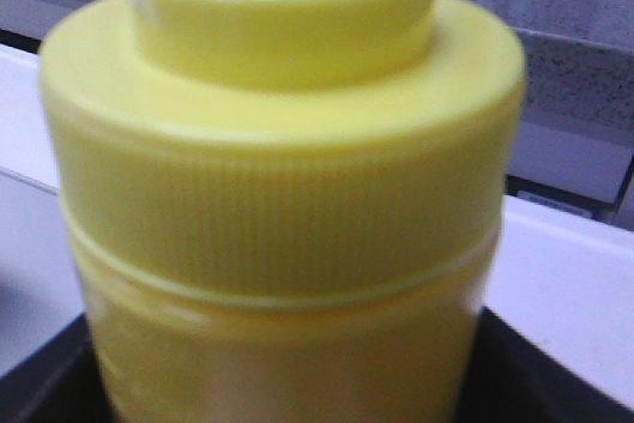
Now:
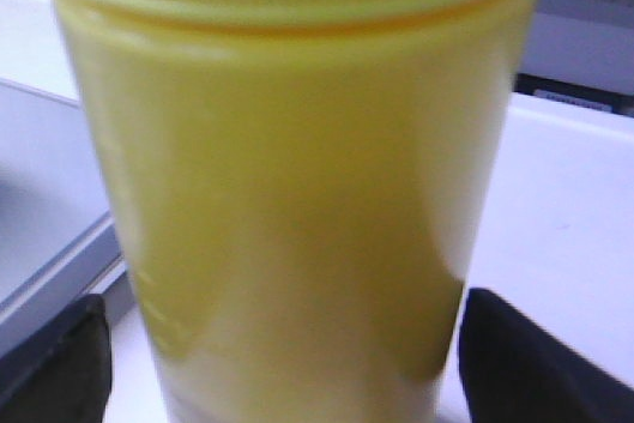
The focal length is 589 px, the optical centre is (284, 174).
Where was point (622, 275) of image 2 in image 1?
hidden
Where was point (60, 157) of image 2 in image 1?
[60, 259]
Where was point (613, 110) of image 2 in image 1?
[593, 216]
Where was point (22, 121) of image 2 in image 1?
[25, 217]
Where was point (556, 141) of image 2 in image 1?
[537, 248]
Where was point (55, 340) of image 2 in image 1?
on the gripper
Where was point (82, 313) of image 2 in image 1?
on the gripper
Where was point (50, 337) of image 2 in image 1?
on the gripper
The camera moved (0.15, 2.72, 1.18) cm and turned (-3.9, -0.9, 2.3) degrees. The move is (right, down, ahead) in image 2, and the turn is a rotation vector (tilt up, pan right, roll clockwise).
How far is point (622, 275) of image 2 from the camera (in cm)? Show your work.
In image 1: hidden, so can't triangulate
Depth ≈ 21.9 cm
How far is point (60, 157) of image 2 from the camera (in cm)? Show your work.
In image 1: (60, 259)
Lens distortion: small
Corrected for the turn = (60, 259) rotated by (3.9, 0.9, -2.3) degrees = (75, 227)
Shift in y = 227 - 157 = 70 px
Pixels from centre = 227 - 174 = 53 px
Depth = (focal length · move down - pixels from centre · move ahead) / shift = (589 · 2.72 - 53 · 1.18) / 70 = (1602.08 - 62.54) / 70 = 1539.54 / 70 = 22.0 cm
